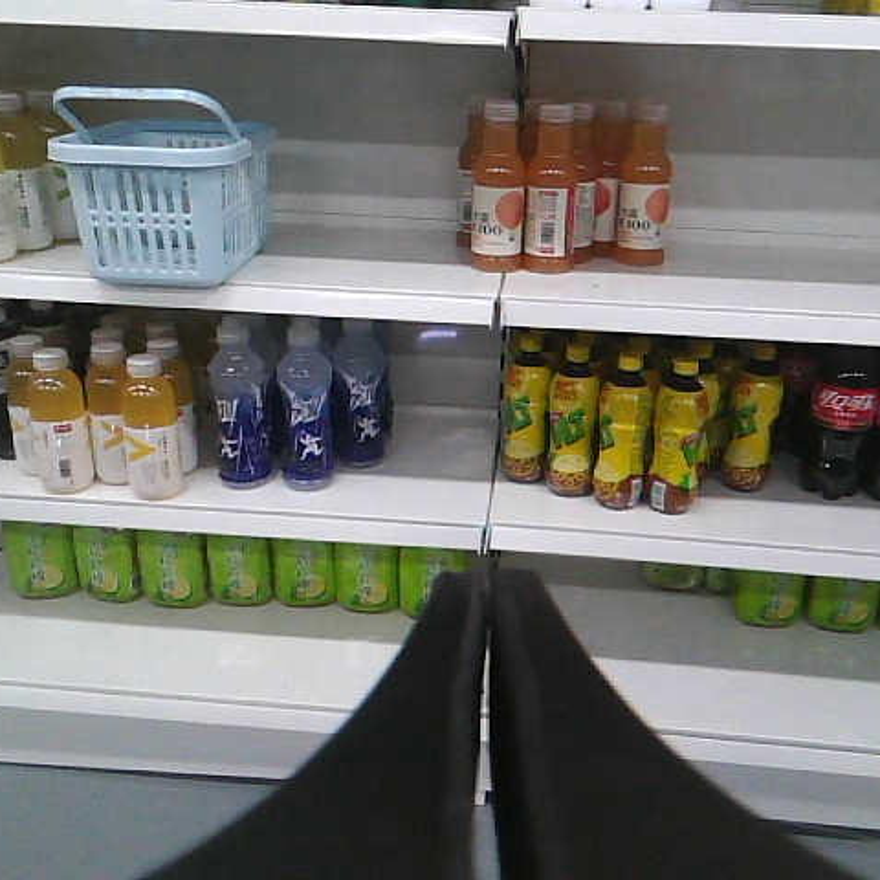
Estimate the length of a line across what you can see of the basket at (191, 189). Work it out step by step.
True span ≈ 23.9 cm
Opposite edges: (68, 181), (266, 194)
Span in pixels = √((266 - 68)² + (194 - 181)²) = 198 px
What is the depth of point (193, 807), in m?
1.230
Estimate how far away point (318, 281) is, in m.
1.075
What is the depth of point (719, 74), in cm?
124.9
